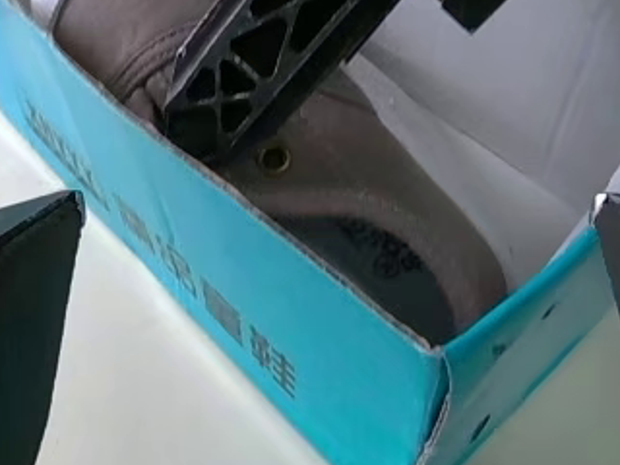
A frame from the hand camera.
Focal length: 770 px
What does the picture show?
A wrist or gripper camera view shows an open bright blue cardboard box on a pale surface, with a brownish-grey shoe inside and a black lattice-like part reaching in.

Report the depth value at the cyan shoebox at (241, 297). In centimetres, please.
16.0

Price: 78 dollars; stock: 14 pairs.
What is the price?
The price is 78 dollars.

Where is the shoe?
Inside the blue box

